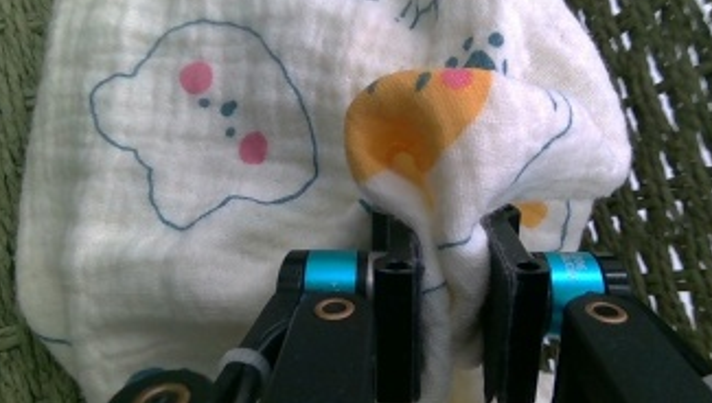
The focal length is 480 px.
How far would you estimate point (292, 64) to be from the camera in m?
0.10

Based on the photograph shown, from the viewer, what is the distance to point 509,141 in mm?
86

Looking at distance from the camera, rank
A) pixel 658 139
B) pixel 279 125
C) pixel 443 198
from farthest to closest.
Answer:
1. pixel 658 139
2. pixel 279 125
3. pixel 443 198

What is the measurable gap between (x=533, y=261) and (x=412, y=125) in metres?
0.03

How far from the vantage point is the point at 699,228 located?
12.3 cm

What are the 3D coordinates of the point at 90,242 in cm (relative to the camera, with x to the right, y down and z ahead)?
(-5.3, 0.8, 10.0)

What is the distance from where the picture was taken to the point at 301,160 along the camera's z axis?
107mm

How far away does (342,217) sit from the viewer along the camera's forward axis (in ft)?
0.34

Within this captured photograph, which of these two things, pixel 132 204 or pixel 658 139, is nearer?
pixel 132 204

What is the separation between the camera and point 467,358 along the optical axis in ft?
0.30

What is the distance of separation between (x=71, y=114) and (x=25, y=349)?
0.245ft

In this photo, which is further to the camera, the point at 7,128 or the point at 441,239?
the point at 7,128

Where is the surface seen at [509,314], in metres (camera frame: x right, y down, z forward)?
(0.025, 0.019, 0.077)

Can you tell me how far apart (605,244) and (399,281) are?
0.355ft

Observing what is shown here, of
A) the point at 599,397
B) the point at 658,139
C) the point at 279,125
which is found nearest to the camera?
the point at 599,397

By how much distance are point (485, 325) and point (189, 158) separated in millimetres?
73

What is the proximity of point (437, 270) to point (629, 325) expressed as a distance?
34mm

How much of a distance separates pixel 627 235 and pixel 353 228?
3.80 inches

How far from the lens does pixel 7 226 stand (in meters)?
0.14

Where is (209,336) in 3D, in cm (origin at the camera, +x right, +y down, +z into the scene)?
(-3.0, 2.8, 10.1)

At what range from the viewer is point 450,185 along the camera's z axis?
86 millimetres

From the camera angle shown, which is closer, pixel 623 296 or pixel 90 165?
pixel 623 296

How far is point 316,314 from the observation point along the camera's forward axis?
0.07 m
